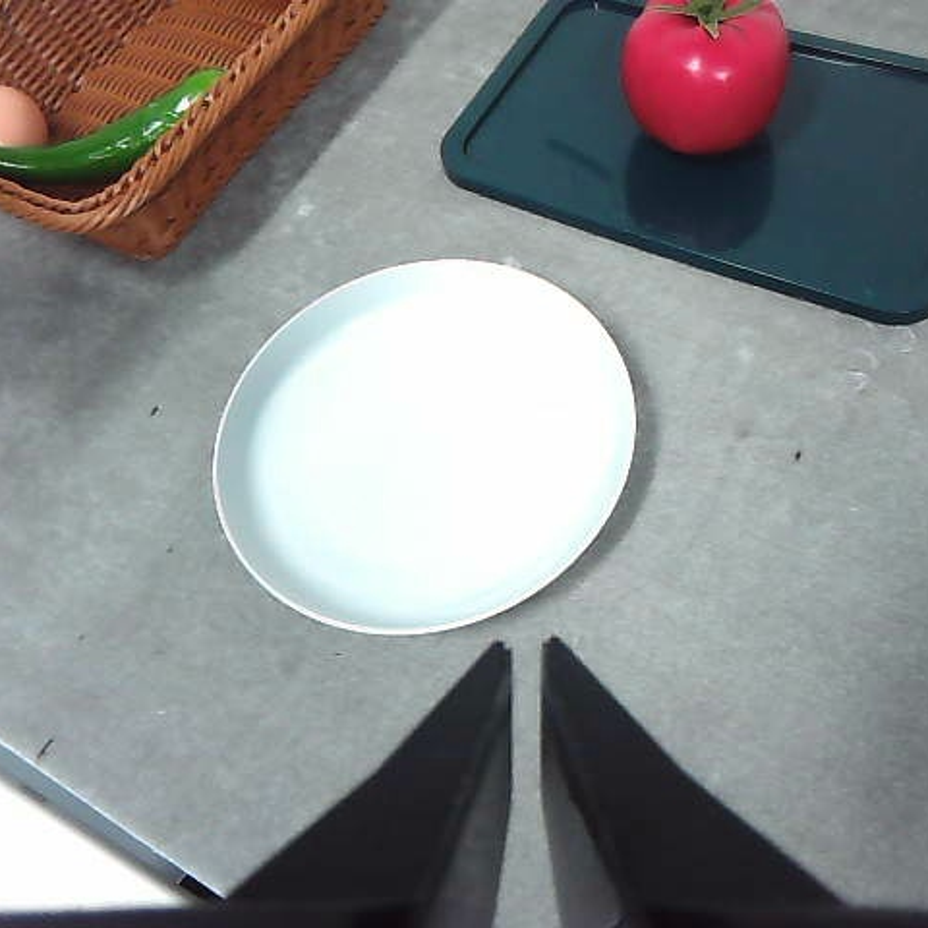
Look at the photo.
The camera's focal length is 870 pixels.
Query: Determine the physical width of the white plate.
Result: 18.6cm.
Query: The tomato is how far from the camera?
Result: 39.7cm.
Query: How far off is the tray at (x=851, y=211) from the tomato at (x=706, y=62)?
Result: 9.9cm.
